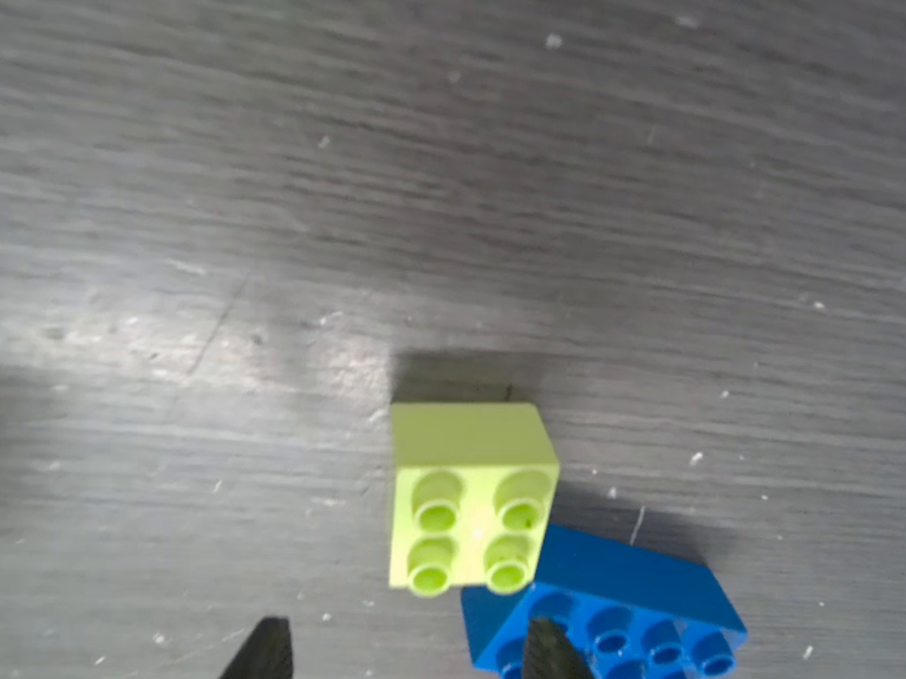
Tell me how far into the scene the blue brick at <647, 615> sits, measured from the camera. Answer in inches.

The depth is 5.1 in.

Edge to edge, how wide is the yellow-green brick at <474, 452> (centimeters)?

3.0 cm, roughly.

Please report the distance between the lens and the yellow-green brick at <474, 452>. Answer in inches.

About 4.2 in.

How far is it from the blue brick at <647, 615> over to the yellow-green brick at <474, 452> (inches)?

2.5 in

